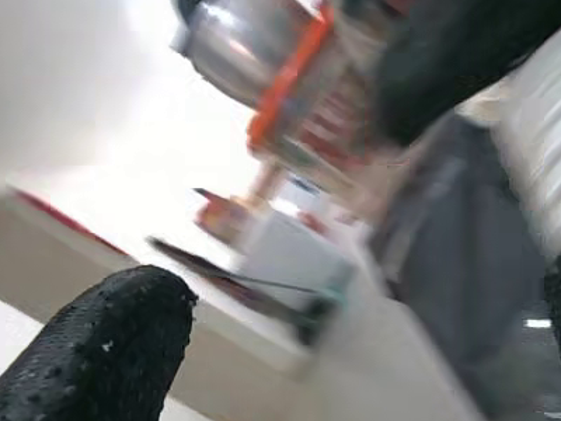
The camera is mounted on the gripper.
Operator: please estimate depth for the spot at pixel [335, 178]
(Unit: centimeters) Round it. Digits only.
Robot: 117
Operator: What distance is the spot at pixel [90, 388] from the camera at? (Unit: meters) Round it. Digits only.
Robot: 0.07
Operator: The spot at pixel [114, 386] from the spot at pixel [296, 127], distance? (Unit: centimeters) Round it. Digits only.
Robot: 109
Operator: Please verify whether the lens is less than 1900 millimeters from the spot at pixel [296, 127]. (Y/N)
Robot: Y.
